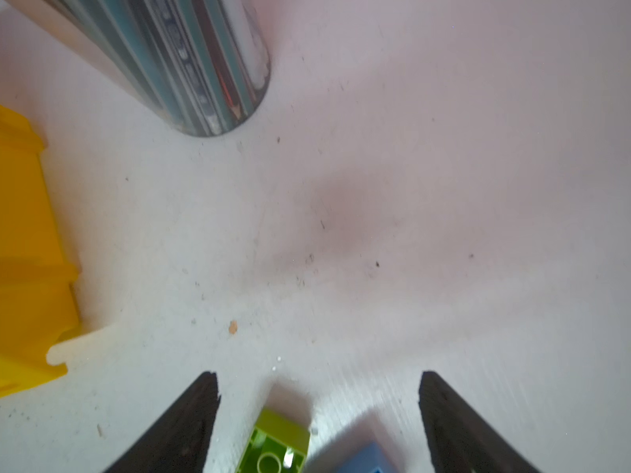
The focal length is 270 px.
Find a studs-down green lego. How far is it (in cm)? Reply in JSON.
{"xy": [276, 450], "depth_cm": 14.2}
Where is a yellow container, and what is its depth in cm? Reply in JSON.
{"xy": [13, 274], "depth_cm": 14.0}
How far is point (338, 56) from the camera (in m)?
0.173
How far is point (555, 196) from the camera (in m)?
0.155
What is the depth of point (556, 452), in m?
0.148
